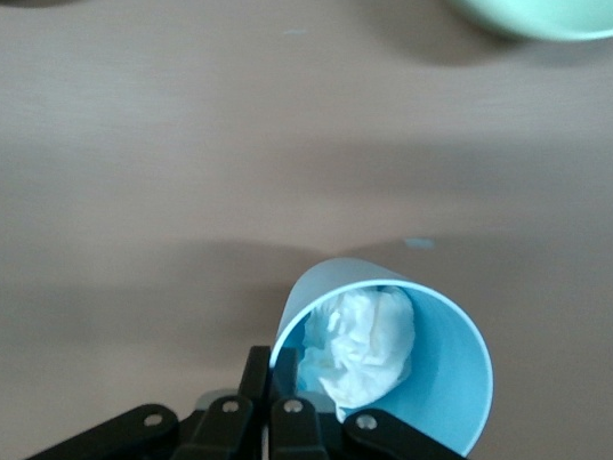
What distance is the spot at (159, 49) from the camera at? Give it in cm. About 23.0 centimeters.
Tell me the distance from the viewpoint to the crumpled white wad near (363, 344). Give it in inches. About 7.2 inches.
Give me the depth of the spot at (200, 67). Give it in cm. About 23.3 centimeters.
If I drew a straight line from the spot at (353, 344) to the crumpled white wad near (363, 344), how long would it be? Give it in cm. About 0.4 centimeters.
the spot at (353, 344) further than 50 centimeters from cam No.
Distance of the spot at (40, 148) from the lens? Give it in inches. About 9.3 inches.
